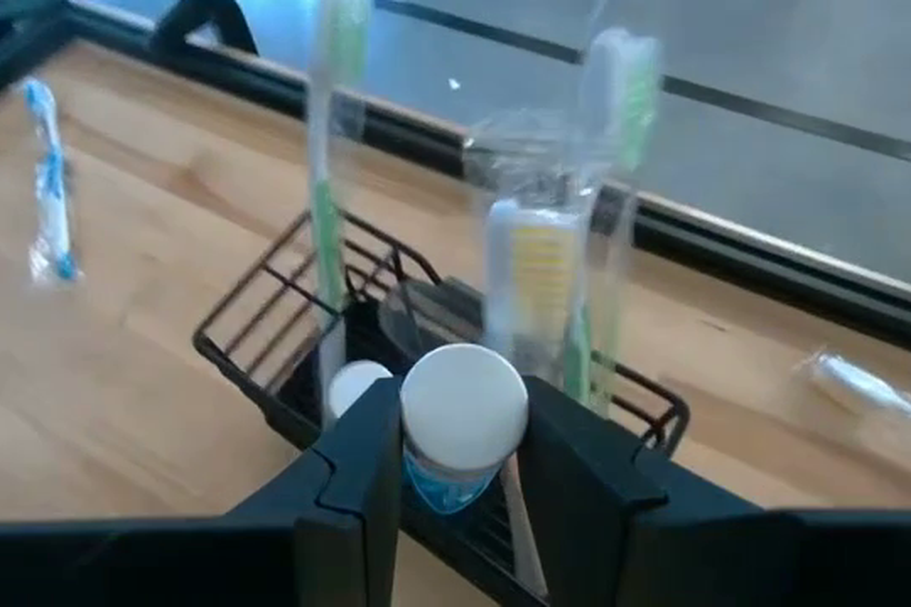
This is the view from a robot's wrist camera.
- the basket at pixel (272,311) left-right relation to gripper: Left
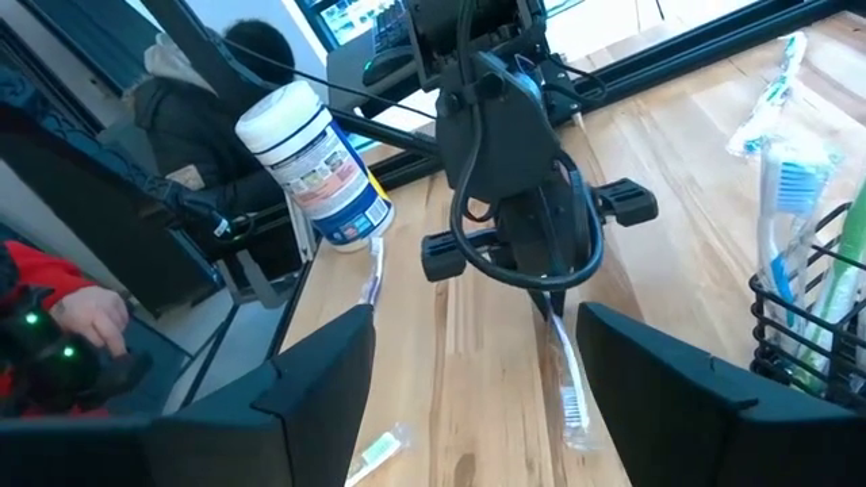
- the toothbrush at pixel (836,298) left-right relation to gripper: Right
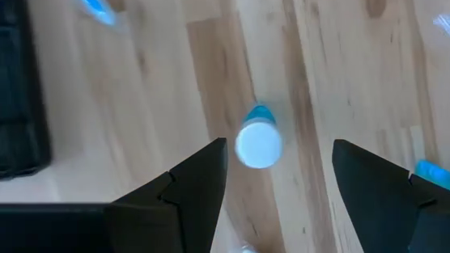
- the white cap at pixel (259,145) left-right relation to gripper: Left
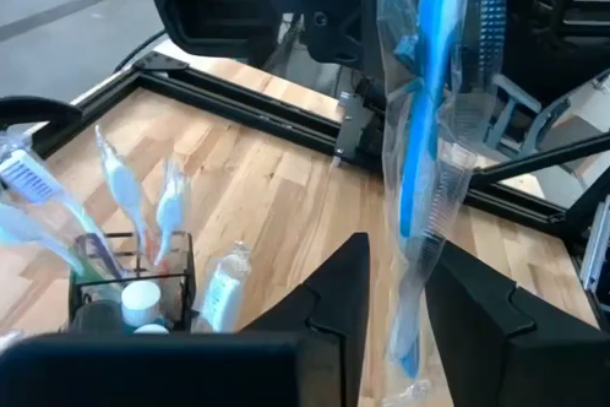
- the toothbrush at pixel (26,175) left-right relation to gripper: Left
